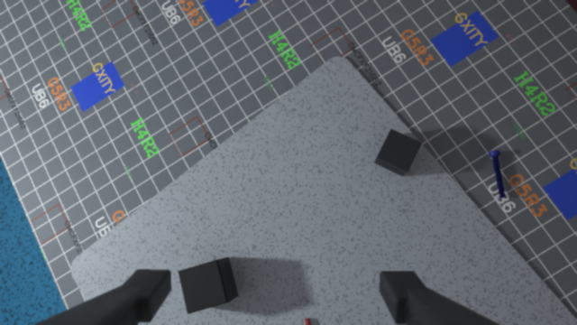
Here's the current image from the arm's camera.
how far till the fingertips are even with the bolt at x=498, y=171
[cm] It's 23.3 centimetres.
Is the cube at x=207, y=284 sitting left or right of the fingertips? Left.
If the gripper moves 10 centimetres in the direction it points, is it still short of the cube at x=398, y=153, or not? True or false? True.
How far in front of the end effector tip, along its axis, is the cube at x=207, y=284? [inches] I'd say 8.1 inches.
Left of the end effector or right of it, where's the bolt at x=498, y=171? Looks like right.
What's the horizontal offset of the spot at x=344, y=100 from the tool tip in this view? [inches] Close to 2.3 inches to the right.
